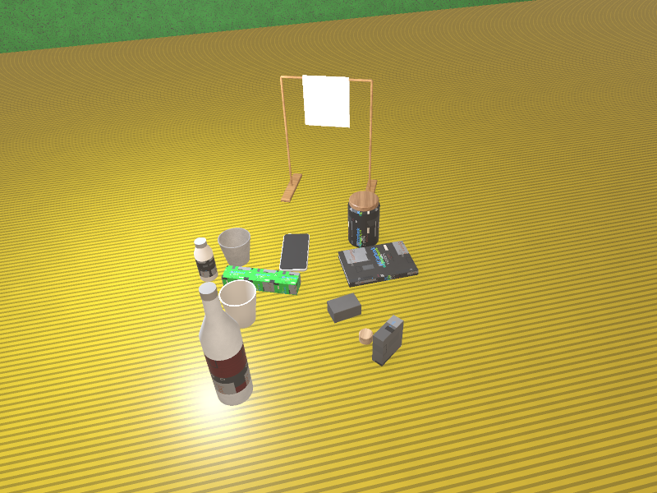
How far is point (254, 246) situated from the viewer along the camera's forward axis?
139.1cm

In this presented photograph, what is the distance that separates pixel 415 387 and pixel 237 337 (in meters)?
0.389

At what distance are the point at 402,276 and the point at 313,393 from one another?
0.411m

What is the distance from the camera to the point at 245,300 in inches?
46.60

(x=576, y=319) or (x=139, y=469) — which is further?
(x=576, y=319)

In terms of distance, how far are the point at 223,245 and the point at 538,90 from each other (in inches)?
64.06

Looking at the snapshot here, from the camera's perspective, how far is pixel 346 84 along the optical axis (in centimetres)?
134.6

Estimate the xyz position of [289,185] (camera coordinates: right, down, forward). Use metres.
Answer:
(-0.129, -0.203, 1.612)

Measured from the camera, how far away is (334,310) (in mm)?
1145

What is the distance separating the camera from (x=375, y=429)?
0.948 meters

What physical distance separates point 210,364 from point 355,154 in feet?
3.533

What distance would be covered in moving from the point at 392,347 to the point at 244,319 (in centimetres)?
34.8

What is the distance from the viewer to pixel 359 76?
92.98 inches

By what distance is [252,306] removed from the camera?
44.18 inches

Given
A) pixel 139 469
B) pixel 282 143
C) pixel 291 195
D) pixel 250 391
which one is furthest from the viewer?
pixel 282 143

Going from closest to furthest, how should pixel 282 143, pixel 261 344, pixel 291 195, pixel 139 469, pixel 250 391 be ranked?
1. pixel 139 469
2. pixel 250 391
3. pixel 261 344
4. pixel 291 195
5. pixel 282 143

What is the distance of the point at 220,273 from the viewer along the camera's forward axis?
1.310 m

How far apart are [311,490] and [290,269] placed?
57.9cm

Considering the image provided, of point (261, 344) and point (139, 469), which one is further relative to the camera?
point (261, 344)

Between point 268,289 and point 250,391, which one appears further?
point 268,289

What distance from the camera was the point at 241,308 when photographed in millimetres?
1100

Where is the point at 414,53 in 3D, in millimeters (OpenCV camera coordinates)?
(456, -1024, 2585)

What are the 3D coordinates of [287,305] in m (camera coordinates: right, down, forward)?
(-0.101, 0.146, 1.210)
